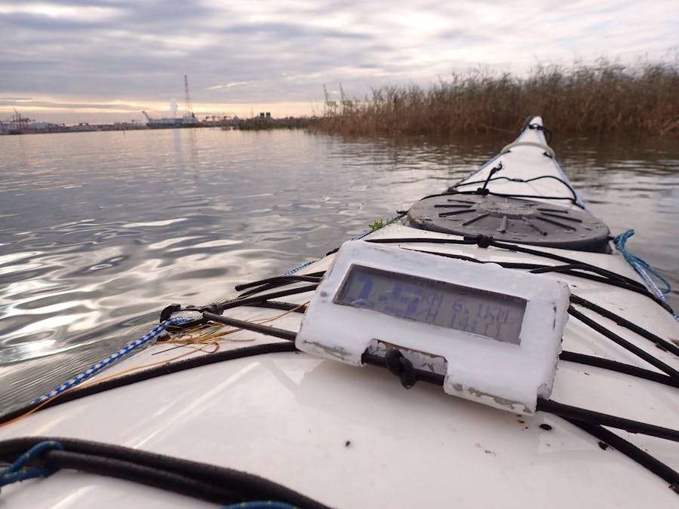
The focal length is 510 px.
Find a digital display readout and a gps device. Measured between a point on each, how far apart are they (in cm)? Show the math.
Digital display readout: pixel (434, 302), depth ~ 22.5 cm
Gps device: pixel (443, 320), depth ~ 21.8 cm
Difference across the image ~ 0.7 cm
Depth difference = 22.5 - 21.8 = 0.7 cm
Straight-line distance = sqrt(difference across the image**2 + depth difference**2) = sqrt(0.7**2 + 0.7**2) = 1.0 cm
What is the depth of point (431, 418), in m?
0.202
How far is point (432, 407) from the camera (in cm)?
20.8
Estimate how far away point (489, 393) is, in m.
0.194
